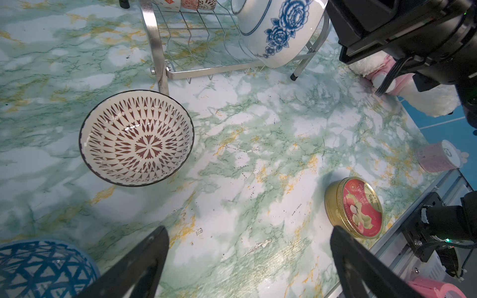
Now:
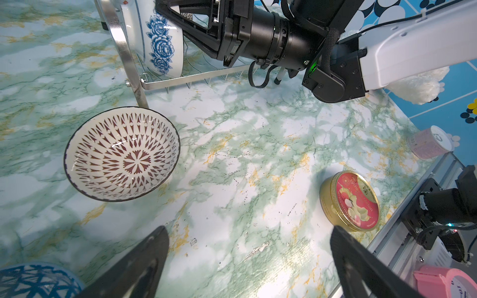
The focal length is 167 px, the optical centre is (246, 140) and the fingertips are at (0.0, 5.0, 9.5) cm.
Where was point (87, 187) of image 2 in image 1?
[101, 169]
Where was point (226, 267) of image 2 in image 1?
[229, 259]
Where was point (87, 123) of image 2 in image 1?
[102, 103]
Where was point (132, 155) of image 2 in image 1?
[144, 140]
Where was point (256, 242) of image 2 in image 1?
[259, 238]
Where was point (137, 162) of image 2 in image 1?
[148, 146]
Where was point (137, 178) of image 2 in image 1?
[148, 163]
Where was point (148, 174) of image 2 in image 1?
[159, 161]
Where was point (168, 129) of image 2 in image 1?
[183, 117]
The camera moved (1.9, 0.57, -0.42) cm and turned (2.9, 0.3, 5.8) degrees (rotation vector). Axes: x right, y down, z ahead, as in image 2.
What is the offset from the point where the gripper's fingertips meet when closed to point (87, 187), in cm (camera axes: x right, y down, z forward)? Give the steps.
Match in image 1: (101, 169)
Lens distortion: small
Without the rotation = (101, 169) rotated by (-2.9, -0.3, -5.8) degrees = (102, 193)
Disparity in x = 102 - 87 = 15 px
Pixels from centre = 102 - 246 = -144 px
Depth = (focal length * move right - pixels from centre * move ahead) / disparity = (167 * 1.9 - (-144) * (-0.42)) / 15 = (317.3 - 60.48) / 15 = 256.82 / 15 = 17.1 cm
Right of the camera: about -16.3 cm
Down from the camera: about 4.6 cm
Offset = (right, down, depth) - fingertips = (-16.3, 4.6, 17.1) - (0.0, 5.0, 9.5) = (-16.3, -0.4, 7.6) cm
Would closing now pinch that exact spot? no
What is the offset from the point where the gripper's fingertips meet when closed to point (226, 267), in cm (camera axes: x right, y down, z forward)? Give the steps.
Match in image 1: (229, 259)
Lens distortion: small
Without the rotation = (229, 259) rotated by (-2.9, -0.3, -5.8) degrees = (240, 273)
Disparity in x = 240 - 226 = 14 px
Pixels from centre = 240 - 246 = -6 px
Depth = (focal length * move right - pixels from centre * move ahead) / disparity = (167 * 1.9 - (-6) * (-0.42)) / 14 = (317.3 - 2.52) / 14 = 314.78 / 14 = 22.5 cm
Right of the camera: about -2.6 cm
Down from the camera: about 16.2 cm
Offset = (right, down, depth) - fingertips = (-2.6, 16.2, 22.5) - (0.0, 5.0, 9.5) = (-2.6, 11.2, 13.0) cm
Would closing now pinch that exact spot? no
